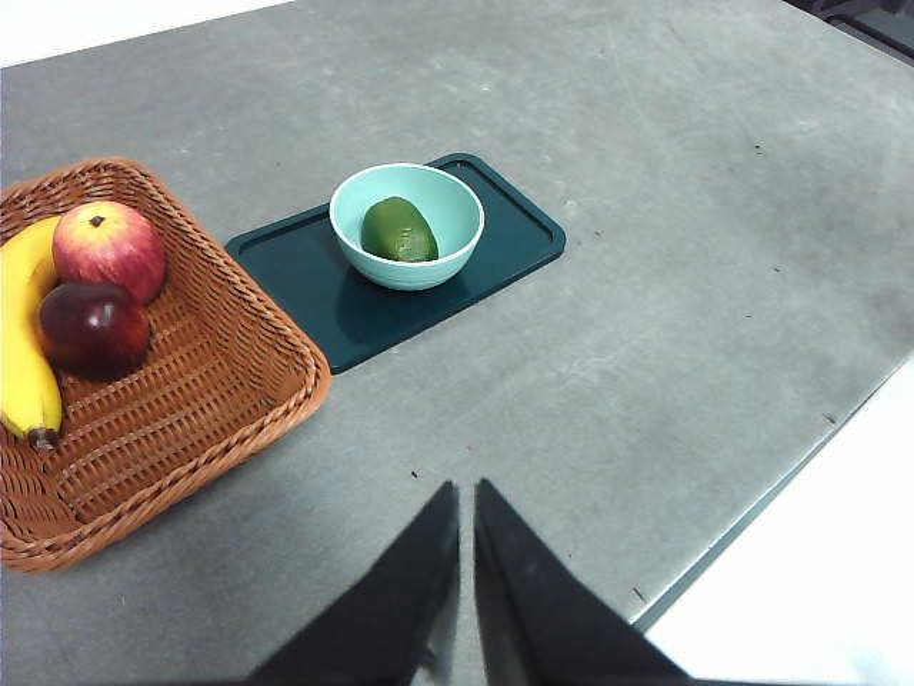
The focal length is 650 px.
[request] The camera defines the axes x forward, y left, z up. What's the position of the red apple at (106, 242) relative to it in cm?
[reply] (43.2, 23.9, 6.7)
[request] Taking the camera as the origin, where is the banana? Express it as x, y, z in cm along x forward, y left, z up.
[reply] (38.9, 26.1, -3.0)
